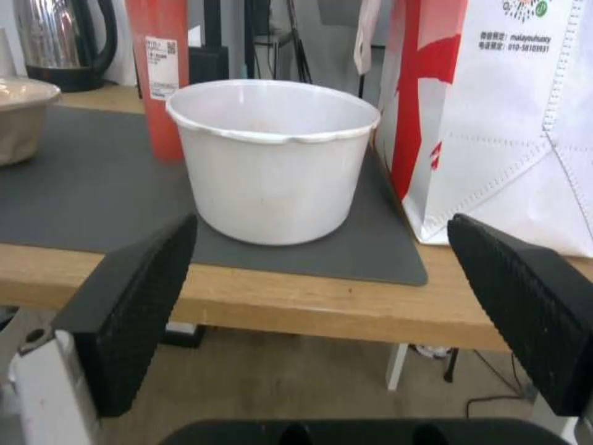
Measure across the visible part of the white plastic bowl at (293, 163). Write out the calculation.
True size ~ 17.1 cm
Endpoints: (185, 157), (359, 168)
Apparent size = sqrt((359 - 185)**2 + (168 - 157)**2) = 174 px
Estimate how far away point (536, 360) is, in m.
0.08
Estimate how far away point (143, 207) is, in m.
0.34
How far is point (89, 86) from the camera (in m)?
0.77
